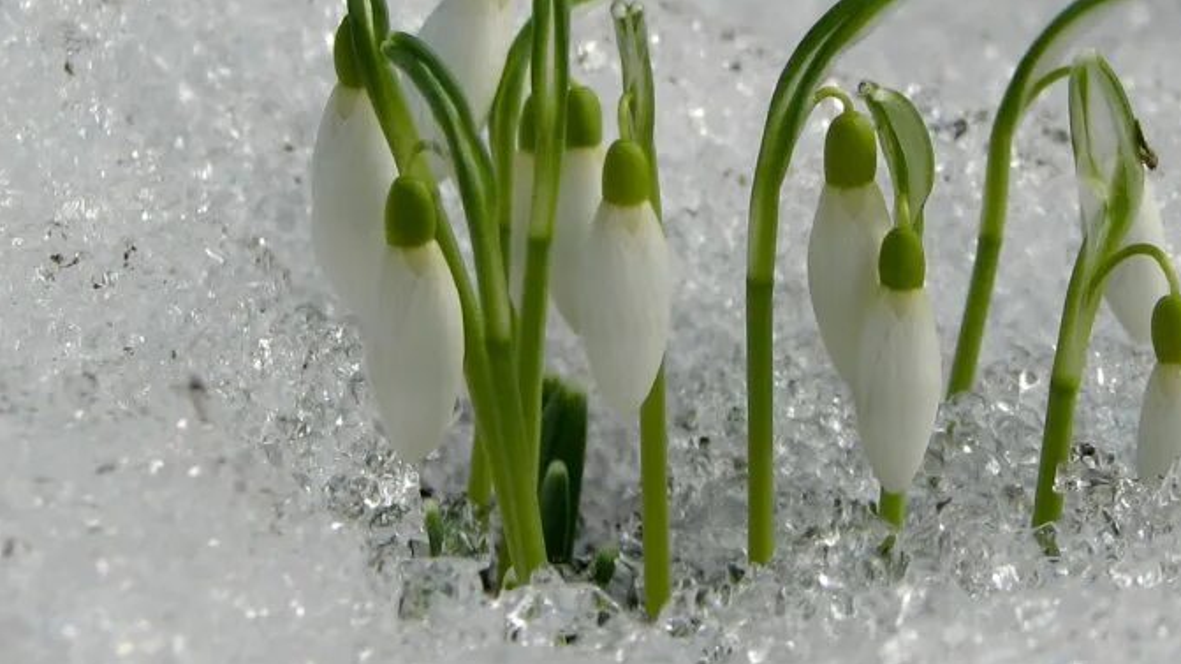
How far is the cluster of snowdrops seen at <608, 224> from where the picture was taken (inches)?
9.9 in
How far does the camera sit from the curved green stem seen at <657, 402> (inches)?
10.6 in
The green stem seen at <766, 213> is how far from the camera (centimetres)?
25.9 cm
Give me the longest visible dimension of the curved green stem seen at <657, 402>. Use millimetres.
50 mm
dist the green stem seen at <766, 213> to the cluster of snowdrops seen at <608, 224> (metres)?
0.014 m
